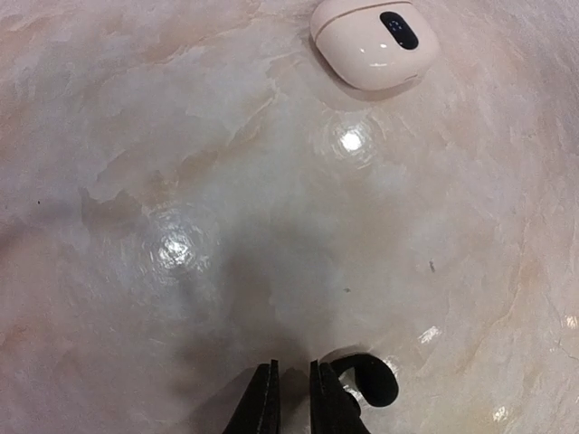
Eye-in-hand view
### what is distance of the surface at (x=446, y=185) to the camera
4.9 in

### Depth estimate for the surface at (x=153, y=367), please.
3.6 in

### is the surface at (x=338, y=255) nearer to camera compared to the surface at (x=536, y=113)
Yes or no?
yes

